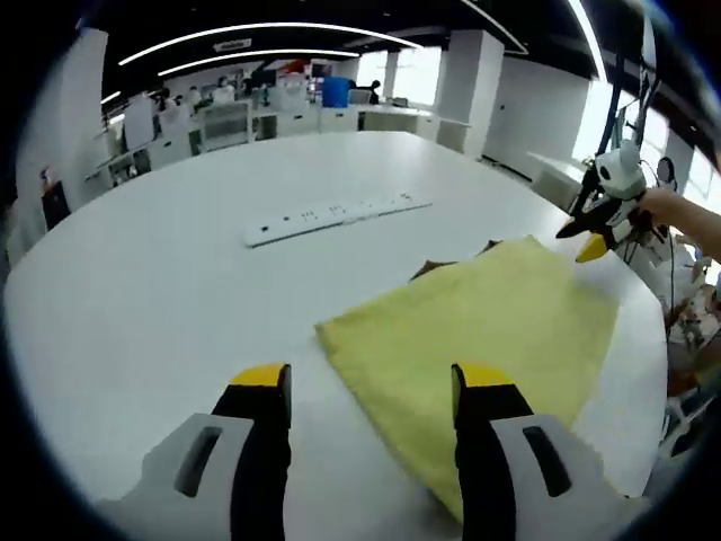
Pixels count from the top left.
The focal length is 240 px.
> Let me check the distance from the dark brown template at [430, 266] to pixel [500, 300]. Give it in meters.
About 0.085 meters, straight-line.
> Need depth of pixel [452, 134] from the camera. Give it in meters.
3.631 meters or so.
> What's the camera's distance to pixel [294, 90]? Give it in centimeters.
Roughly 161.5 centimeters.
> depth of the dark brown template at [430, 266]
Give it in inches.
I'd estimate 9.9 inches.
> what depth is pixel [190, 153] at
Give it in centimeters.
Pixel [190, 153] sits about 137.7 centimeters away.
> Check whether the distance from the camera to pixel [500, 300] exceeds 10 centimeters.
yes
